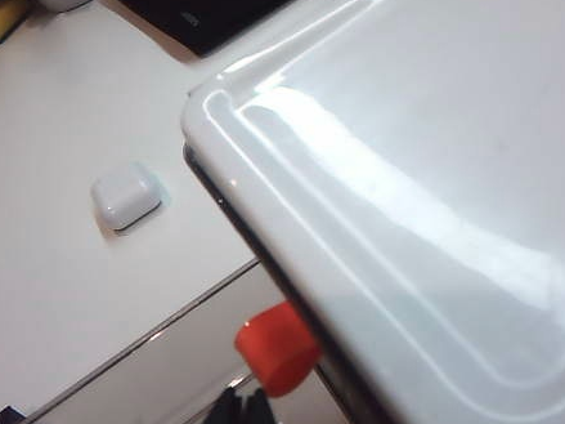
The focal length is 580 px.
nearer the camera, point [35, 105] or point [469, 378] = point [469, 378]
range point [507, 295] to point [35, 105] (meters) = 0.641
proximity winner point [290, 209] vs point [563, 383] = point [563, 383]
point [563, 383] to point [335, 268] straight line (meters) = 0.038
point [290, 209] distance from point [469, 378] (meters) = 0.048
